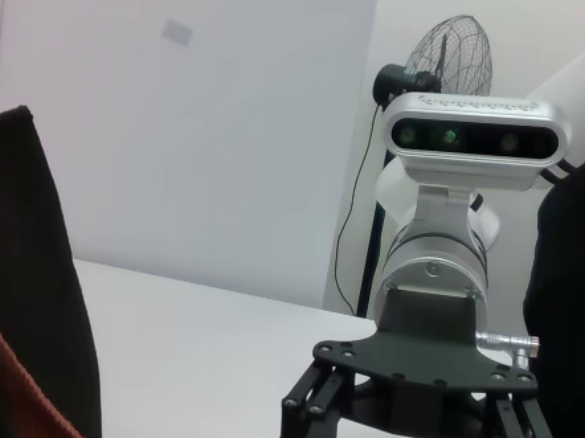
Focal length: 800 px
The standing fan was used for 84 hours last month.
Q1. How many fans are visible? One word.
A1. One

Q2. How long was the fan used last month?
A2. 84 hours

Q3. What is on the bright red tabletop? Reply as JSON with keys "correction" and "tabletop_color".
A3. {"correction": "The tabletop is not red.", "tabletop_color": "white"}

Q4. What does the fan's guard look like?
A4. It is a rounded cage of thin, dark crisscrossing wires.

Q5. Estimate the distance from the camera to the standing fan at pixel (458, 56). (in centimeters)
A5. 291 cm.

